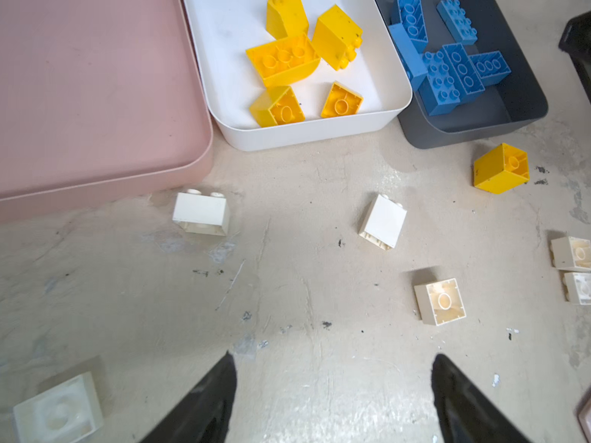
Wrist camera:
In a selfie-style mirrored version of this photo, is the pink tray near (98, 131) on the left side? no
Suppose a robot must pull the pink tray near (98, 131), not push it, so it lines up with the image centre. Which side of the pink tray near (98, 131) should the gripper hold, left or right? right
